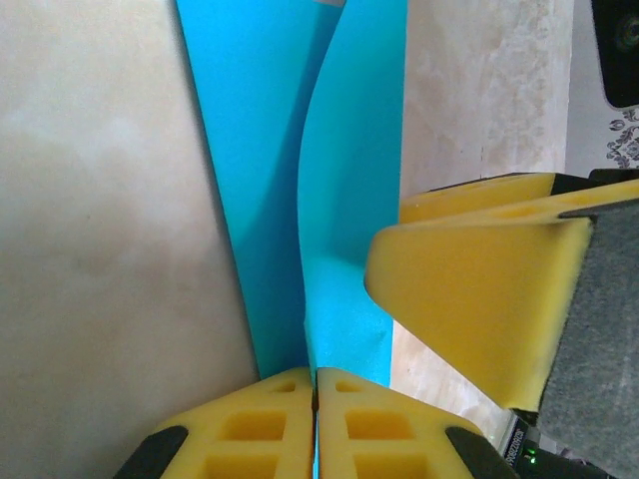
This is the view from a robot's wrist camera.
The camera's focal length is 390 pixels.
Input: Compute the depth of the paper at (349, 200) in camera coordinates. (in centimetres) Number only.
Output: 9.5
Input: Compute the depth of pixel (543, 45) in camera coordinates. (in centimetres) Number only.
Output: 30.5
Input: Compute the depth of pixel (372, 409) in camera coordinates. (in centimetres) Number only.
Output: 7.1
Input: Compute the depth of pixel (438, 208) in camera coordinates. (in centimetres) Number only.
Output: 11.6
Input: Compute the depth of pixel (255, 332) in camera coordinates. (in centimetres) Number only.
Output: 8.6
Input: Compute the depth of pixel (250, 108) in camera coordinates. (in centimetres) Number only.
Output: 7.7
